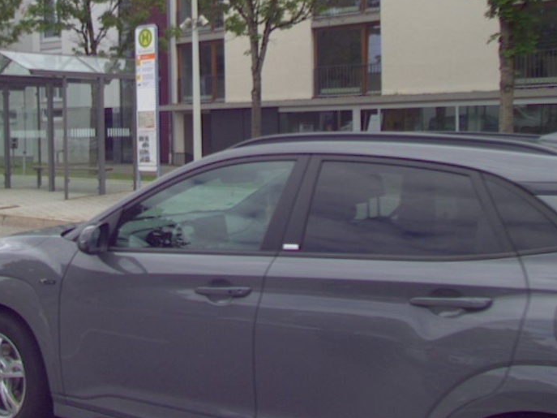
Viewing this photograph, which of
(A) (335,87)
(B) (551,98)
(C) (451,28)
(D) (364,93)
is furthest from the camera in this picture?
(A) (335,87)

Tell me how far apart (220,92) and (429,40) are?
10785mm

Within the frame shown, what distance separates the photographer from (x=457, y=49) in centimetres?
2606

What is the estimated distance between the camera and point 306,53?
2899 cm

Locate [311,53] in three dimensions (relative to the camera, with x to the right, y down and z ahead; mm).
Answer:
(1125, -5338, 28981)

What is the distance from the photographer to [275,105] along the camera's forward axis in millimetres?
28285

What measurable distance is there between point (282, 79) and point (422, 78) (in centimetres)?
520

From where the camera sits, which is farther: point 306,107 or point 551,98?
point 306,107

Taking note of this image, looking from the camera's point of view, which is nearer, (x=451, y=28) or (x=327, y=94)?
(x=451, y=28)

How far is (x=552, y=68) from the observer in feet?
89.7

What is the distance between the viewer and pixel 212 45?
3147 cm

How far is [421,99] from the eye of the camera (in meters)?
25.4

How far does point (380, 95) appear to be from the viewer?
2785cm

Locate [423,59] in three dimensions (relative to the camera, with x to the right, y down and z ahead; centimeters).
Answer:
(446, -463, 2671)

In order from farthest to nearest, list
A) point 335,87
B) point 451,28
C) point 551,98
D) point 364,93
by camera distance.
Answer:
point 335,87
point 364,93
point 451,28
point 551,98

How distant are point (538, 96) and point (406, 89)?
4.55m

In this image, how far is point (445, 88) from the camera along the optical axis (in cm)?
2640

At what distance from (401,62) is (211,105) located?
698 cm

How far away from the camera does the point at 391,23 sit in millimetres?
27170

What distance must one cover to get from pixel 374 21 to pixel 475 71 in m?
3.70

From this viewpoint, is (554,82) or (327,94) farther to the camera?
(327,94)

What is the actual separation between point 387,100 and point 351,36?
5885mm

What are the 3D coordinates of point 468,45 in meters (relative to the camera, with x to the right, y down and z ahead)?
(5.63, -4.84, 25.90)
